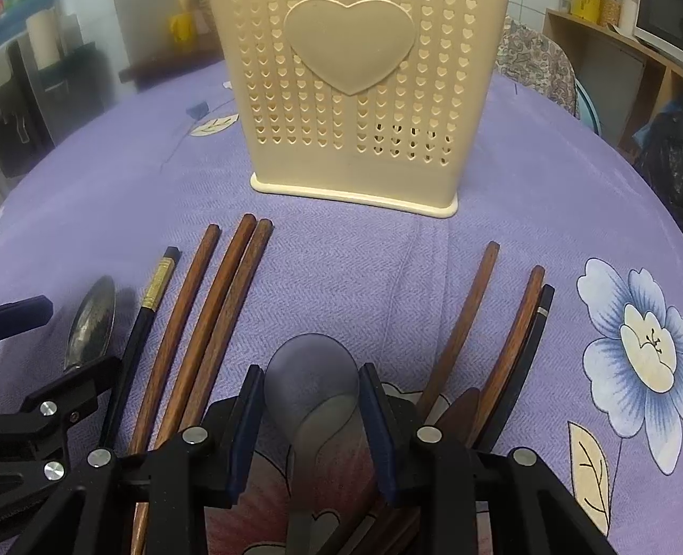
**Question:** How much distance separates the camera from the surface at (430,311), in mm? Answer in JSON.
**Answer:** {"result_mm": 147}

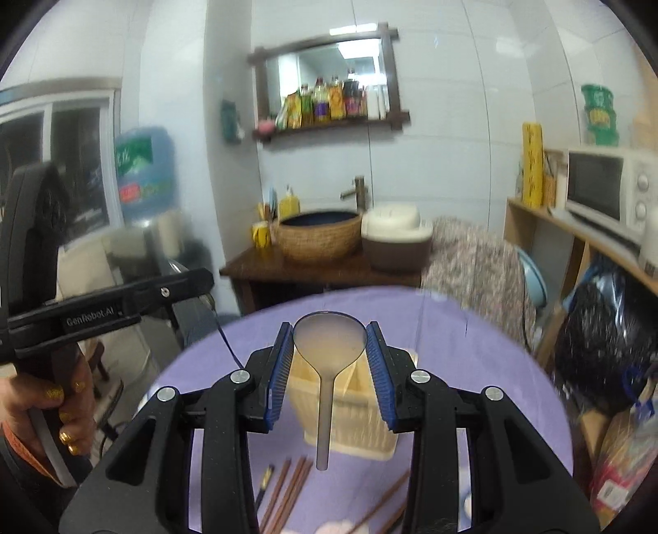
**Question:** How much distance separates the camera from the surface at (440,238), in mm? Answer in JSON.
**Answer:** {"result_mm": 876}

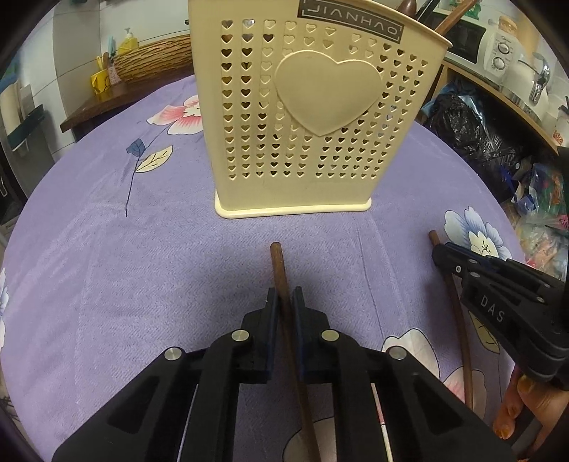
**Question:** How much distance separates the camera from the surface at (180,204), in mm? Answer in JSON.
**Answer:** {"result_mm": 161}

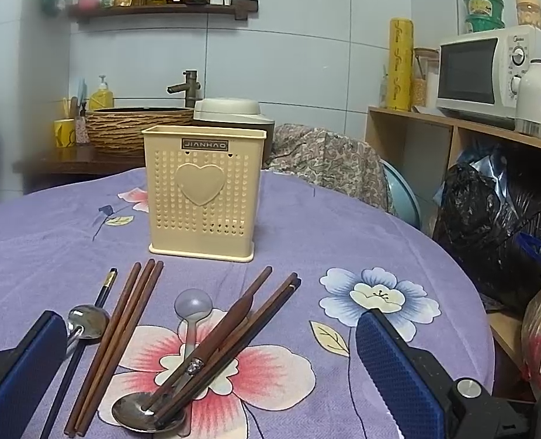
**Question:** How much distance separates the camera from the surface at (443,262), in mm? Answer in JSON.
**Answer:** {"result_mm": 476}

